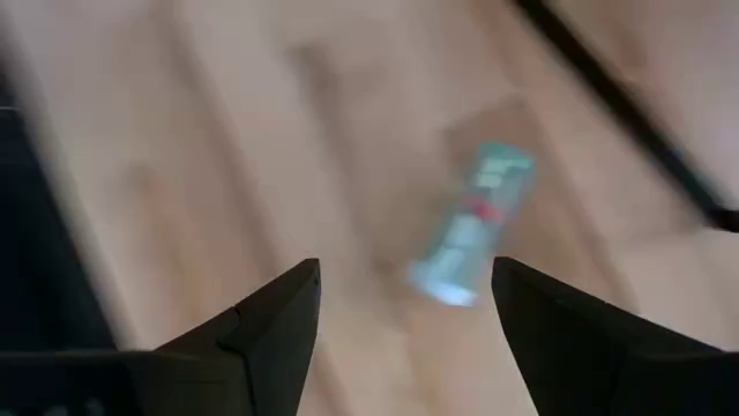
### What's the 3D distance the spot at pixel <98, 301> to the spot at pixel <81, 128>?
8.7 centimetres

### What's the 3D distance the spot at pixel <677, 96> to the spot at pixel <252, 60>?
18.0 centimetres

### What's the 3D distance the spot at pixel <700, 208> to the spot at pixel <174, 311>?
23.5 centimetres

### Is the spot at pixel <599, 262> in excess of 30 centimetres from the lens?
No

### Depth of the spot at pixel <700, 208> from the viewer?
14.7 centimetres

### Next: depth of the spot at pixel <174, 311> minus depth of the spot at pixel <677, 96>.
3.4 centimetres

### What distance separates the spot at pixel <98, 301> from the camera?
18.6 centimetres

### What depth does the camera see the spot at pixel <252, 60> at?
17.2 centimetres

